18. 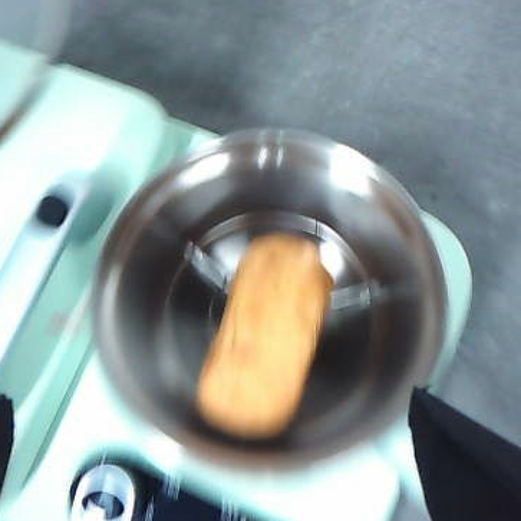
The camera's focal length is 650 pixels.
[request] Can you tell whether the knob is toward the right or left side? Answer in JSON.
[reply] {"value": "left"}
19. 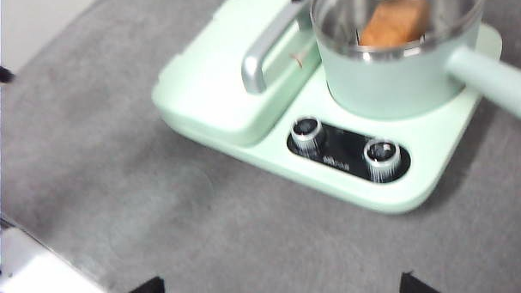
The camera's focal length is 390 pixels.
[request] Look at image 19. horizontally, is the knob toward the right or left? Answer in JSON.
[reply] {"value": "right"}
